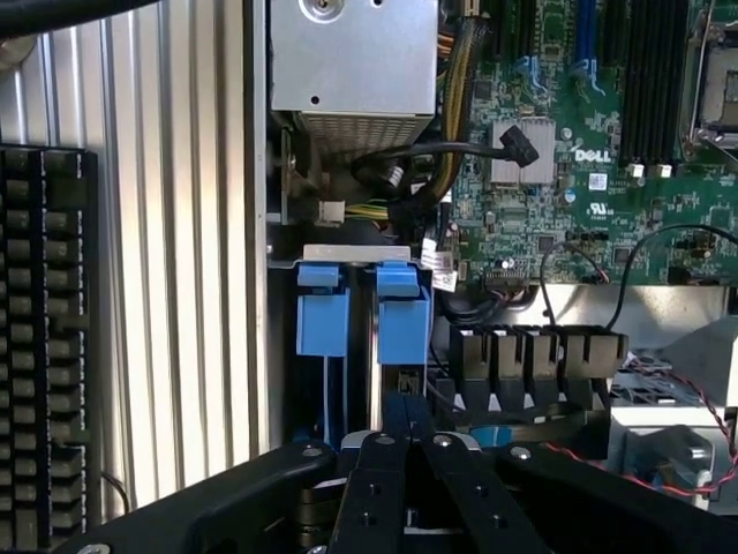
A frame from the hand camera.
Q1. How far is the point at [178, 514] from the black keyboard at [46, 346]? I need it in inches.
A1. Roughly 12.0 in.

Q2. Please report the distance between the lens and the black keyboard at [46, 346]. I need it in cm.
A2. Roughly 31.7 cm.

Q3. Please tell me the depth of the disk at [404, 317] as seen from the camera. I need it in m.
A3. Roughly 0.192 m.

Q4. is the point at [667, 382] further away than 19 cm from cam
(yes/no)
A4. Yes.

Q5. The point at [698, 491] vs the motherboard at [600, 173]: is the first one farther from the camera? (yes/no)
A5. No.

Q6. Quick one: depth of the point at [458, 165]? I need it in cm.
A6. Roughly 24.9 cm.

